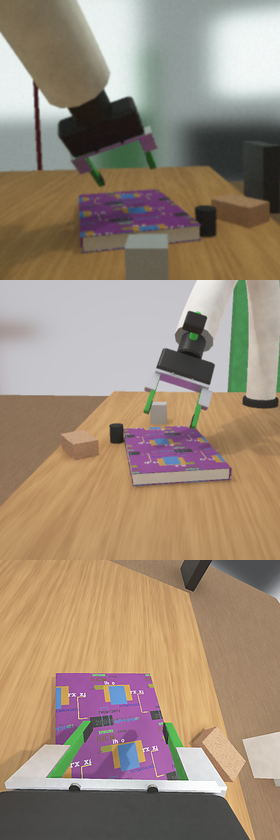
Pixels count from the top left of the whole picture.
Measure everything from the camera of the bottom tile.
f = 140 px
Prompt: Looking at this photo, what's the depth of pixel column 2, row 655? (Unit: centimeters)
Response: Roughly 19.6 centimeters.

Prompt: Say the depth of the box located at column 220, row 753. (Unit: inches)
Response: Roughly 8.2 inches.

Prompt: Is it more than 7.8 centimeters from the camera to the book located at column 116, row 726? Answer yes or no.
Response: Yes.

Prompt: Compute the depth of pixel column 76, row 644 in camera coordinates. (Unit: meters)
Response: Roughly 0.242 meters.

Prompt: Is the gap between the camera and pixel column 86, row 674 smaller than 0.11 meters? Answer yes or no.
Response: No.

